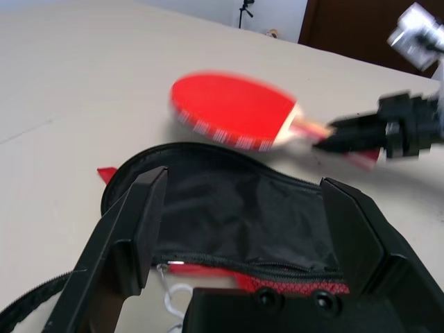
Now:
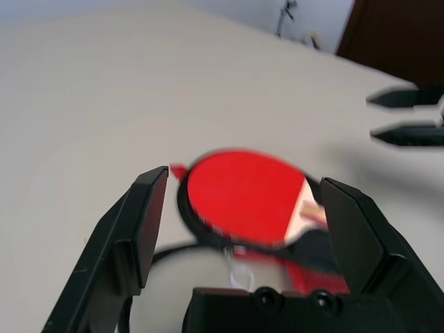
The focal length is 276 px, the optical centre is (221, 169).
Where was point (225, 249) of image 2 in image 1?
[158, 267]
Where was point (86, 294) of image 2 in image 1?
on the gripper
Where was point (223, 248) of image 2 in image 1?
[156, 266]
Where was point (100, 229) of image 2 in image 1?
on the gripper
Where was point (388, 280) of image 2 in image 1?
on the gripper
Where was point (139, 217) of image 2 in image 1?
on the gripper
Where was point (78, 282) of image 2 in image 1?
on the gripper
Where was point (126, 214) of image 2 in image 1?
on the gripper
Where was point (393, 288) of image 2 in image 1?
on the gripper
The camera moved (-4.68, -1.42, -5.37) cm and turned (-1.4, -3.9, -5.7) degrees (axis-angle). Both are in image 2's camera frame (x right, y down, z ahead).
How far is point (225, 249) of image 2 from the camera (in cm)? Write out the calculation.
Match in image 1: (158, 267)
Lens distortion: small
Corrected for the turn = (158, 267) rotated by (1.4, 3.9, 5.7) degrees = (169, 253)
Parallax in x = 169 - 225 = -56 px
Pixels from centre = 169 - 221 = -52 px
Depth = (focal length * move right - pixels from centre * move ahead) / parallax = (276 * (-4.68) - (-52) * (-5.37)) / (-56) = (-1291.68 - 279.24) / (-56) = -1570.92 / (-56) = 28.1 cm
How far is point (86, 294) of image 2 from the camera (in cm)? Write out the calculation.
Match in image 1: it moves with the camera, so can't triangulate
Estimated depth ≈ 6.2 cm
